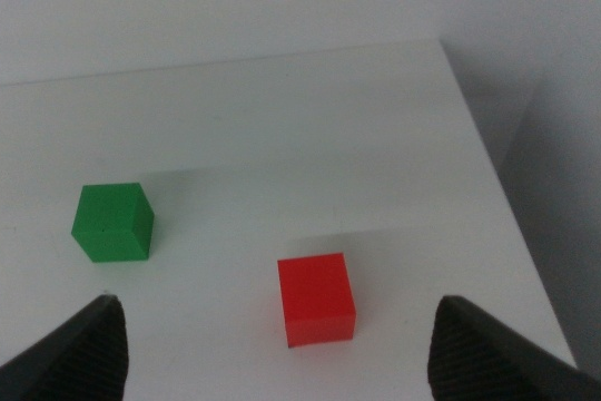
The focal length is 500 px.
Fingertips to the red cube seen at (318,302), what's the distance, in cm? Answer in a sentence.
I estimate 24.1 cm.

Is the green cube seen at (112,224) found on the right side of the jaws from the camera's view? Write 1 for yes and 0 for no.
0

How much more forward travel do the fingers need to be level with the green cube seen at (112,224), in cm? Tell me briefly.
The green cube seen at (112,224): 27.8 cm.

